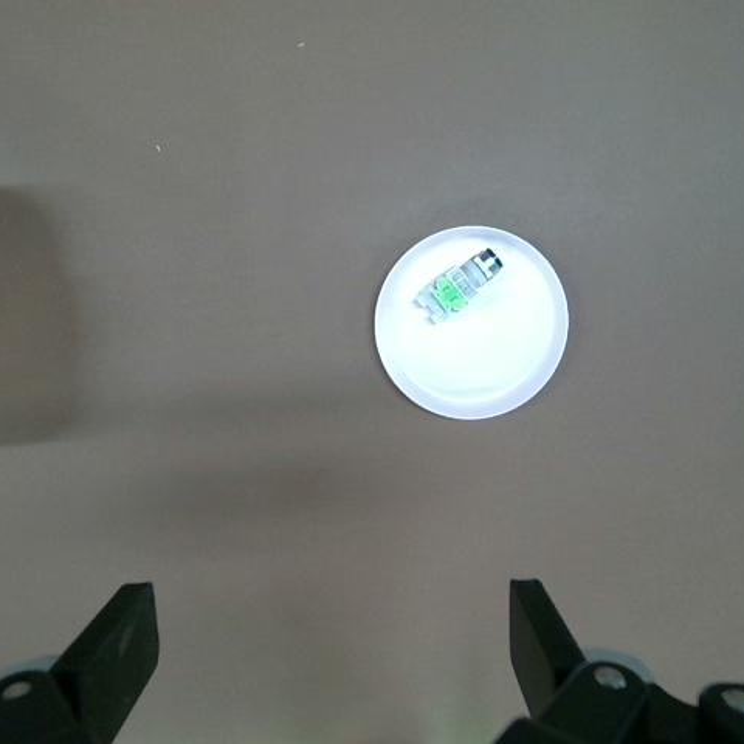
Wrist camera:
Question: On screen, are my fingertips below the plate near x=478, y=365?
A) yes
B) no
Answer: A)

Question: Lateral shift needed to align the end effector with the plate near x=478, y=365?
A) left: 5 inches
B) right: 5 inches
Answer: B)

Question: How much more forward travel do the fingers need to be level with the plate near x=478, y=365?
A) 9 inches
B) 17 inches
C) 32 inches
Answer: B)

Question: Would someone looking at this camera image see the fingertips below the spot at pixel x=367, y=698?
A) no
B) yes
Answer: A)

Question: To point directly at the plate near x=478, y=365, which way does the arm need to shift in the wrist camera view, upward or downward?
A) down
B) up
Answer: B)

